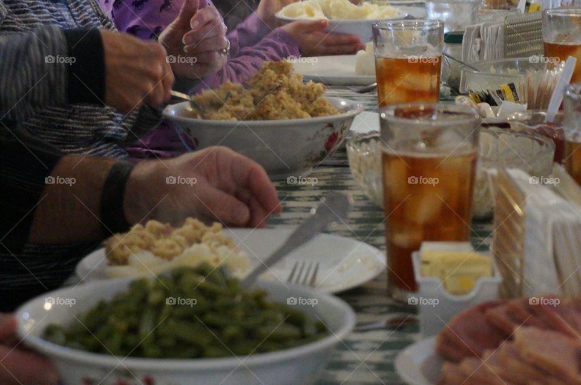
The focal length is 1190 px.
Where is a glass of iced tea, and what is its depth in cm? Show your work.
Location: (425, 181)
Opposite edges: (403, 300), (437, 104)
Span in pixels = sqrt((437 - 403)**2 + (300 - 104)**2) = 199 px
True span ~ 16.7 cm
Depth = focal length * true span / span in pixels = 1190 * 16.7 / 199 = 99.9 cm
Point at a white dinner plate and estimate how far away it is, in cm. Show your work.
Location: (266, 240)
Opposite edges: (85, 257), (382, 257)
Span in pixels = 382 - 85 = 297 px
True span ~ 26.3 cm
Depth = focal length * true span / span in pixels = 1190 * 26.3 / 297 = 105.4 cm
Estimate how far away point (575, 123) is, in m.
1.079
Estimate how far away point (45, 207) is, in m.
1.277
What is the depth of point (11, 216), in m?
1.269
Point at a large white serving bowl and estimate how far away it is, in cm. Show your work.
Location: (270, 137)
Opposite edges: (178, 132), (341, 139)
Span in pixels = sqrt((341 - 178)**2 + (139 - 132)**2) = 163 px
True span ~ 18.3 cm
Depth = focal length * true span / span in pixels = 1190 * 18.3 / 163 = 133.6 cm
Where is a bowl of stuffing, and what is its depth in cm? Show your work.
Location: (269, 119)
Opposite edges: (163, 114), (350, 123)
Span in pixels = sqrt((350 - 163)**2 + (123 - 114)**2) = 187 px
True span ~ 21.3 cm
Depth = focal length * true span / span in pixels = 1190 * 21.3 / 187 = 135.5 cm
